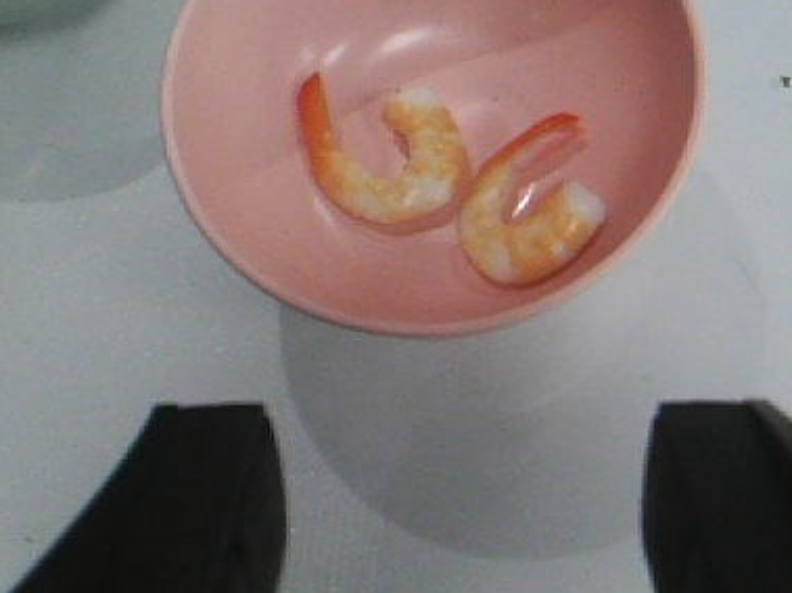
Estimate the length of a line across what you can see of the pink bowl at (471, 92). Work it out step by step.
True span ~ 13.5 cm
Endpoints: (164, 92), (701, 92)
Span in the image = 701 - 164 = 537 px
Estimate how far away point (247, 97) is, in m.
0.288
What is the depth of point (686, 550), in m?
0.094
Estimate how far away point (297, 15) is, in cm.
29.8
